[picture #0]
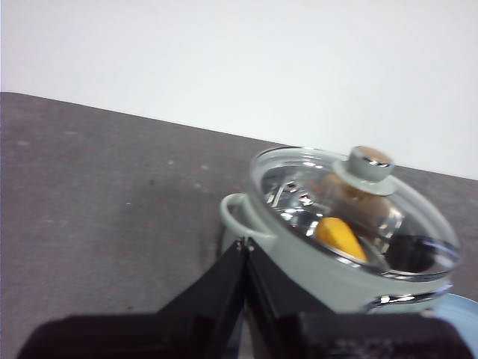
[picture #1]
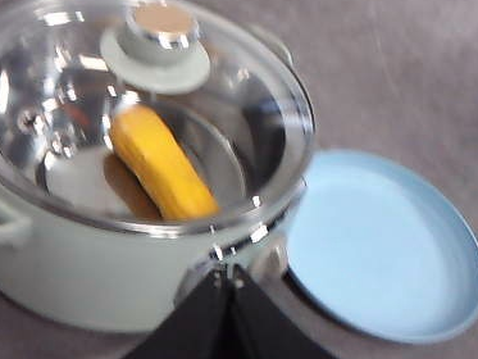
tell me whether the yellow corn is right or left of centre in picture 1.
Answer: left
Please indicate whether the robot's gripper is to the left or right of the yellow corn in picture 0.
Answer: left
